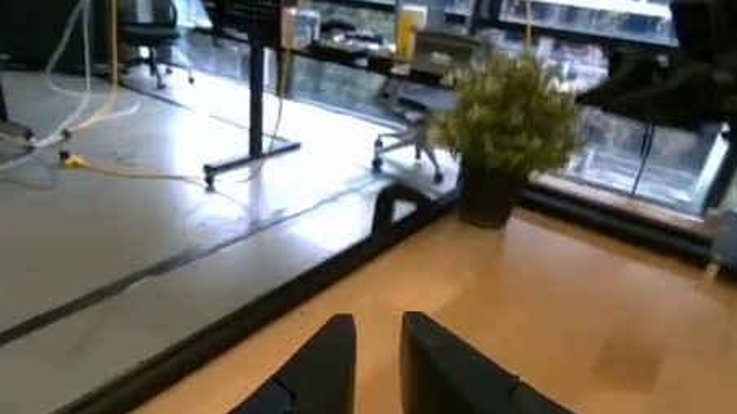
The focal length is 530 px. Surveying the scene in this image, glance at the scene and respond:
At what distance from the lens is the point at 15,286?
183.3cm

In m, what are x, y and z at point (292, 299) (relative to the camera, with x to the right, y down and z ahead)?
(-0.073, 0.088, 0.496)

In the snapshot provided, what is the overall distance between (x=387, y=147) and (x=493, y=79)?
2.959 metres

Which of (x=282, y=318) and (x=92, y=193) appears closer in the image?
(x=282, y=318)

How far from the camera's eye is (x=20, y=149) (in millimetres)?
2979

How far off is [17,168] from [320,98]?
217.9 cm

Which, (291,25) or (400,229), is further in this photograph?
(291,25)

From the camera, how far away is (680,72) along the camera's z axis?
1.609 ft

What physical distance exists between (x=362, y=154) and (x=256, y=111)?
80.0cm

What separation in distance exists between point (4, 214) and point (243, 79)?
272.5 centimetres

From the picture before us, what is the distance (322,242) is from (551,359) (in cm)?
201.1

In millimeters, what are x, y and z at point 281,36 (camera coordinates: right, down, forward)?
(-397, -765, 2414)

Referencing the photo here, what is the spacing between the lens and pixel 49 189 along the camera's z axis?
2.565 metres

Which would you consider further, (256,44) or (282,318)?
(256,44)

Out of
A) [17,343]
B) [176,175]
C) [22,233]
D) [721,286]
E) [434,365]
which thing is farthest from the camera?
[176,175]

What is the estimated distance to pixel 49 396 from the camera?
1.395 metres

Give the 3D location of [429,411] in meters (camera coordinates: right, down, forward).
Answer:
(0.009, 0.032, 0.080)

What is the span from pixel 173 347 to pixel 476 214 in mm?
438

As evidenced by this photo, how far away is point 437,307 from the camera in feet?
1.750

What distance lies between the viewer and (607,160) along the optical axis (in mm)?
3052

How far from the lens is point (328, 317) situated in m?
0.495

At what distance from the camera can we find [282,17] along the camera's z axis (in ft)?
7.820

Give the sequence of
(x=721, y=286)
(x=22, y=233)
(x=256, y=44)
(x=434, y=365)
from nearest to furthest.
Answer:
(x=434, y=365)
(x=721, y=286)
(x=22, y=233)
(x=256, y=44)
